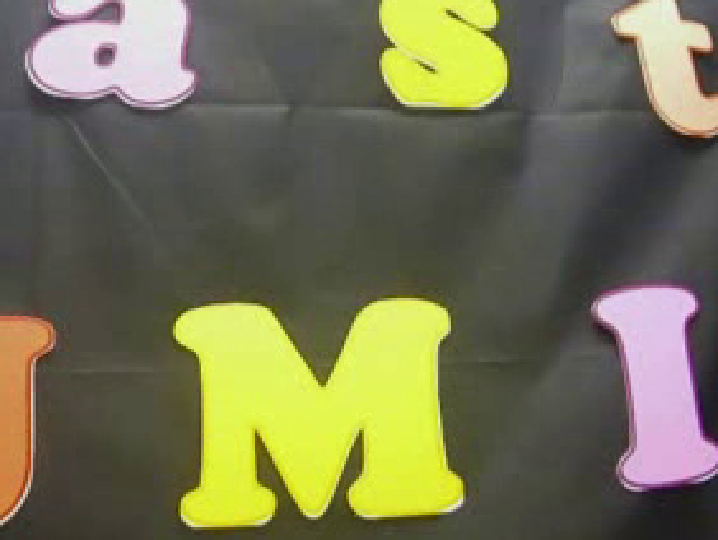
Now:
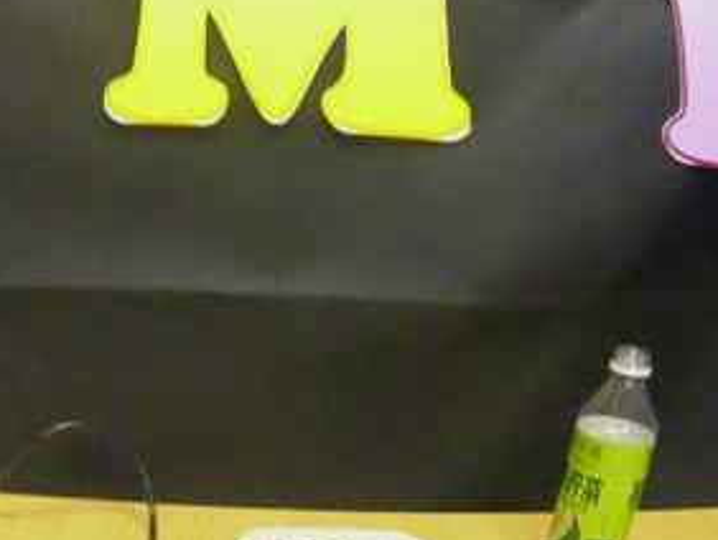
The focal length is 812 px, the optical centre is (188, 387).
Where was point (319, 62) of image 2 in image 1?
[343, 462]
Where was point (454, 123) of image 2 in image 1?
[451, 497]
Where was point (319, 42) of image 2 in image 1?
[342, 444]
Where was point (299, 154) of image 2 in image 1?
[333, 538]
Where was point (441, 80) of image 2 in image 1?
[439, 462]
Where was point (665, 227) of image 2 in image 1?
[627, 538]
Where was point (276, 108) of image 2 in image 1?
[312, 505]
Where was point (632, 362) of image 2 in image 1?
out of view
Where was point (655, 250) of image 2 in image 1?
out of view
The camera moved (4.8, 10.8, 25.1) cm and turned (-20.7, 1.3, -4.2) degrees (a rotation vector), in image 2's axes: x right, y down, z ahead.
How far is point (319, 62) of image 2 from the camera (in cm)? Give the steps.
Match in image 1: (343, 462)
Lens distortion: too large to triangulate
Depth by eye ≈ 69.9 cm
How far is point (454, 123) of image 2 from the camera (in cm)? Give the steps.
Match in image 1: (451, 497)
Lens distortion: too large to triangulate
Depth by eye ≈ 71.8 cm
